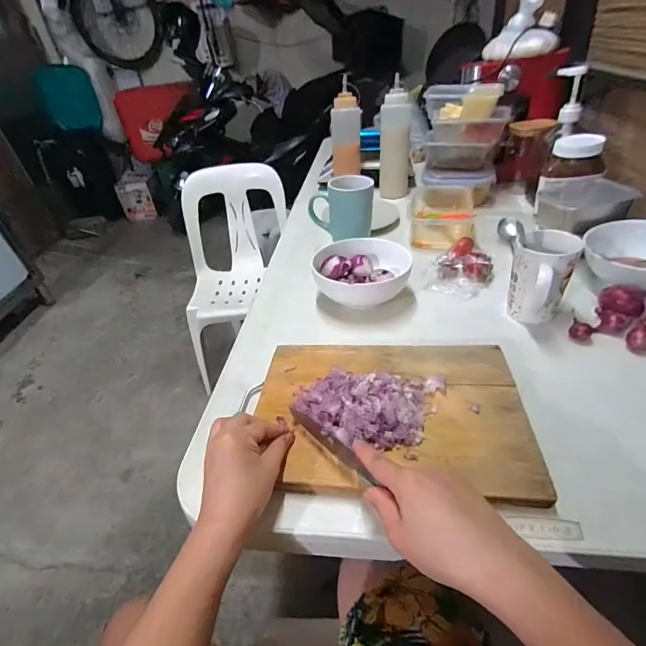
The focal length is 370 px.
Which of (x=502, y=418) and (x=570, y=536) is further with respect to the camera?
(x=502, y=418)

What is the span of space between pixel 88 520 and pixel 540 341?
1304mm

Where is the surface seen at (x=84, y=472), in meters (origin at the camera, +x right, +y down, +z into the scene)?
(-0.813, 0.510, 1.228)

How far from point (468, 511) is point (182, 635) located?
233mm

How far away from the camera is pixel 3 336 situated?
70.98 inches

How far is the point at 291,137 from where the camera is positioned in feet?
8.577

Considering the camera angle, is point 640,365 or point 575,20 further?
point 575,20

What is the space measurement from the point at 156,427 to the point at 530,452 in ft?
4.123

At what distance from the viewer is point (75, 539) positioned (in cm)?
104.4

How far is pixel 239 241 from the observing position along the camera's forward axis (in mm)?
1441

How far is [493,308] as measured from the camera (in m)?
0.619

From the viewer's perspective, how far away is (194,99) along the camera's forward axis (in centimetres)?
221.9

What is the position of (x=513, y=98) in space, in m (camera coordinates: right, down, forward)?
(0.480, -0.565, 0.936)

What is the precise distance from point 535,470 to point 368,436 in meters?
0.163

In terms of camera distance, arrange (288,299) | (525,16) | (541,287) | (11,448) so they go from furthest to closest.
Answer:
(11,448)
(525,16)
(288,299)
(541,287)

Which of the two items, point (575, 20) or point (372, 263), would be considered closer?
point (372, 263)

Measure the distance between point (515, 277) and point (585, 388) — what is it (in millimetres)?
184

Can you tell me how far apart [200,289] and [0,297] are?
3.774 ft

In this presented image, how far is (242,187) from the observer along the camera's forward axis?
137.5 centimetres

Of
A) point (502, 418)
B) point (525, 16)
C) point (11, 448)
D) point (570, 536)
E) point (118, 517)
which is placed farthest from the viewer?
point (11, 448)

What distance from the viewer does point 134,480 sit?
119.4 cm

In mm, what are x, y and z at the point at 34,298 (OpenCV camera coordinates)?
(-1533, -128, 1920)

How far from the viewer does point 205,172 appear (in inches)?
52.51
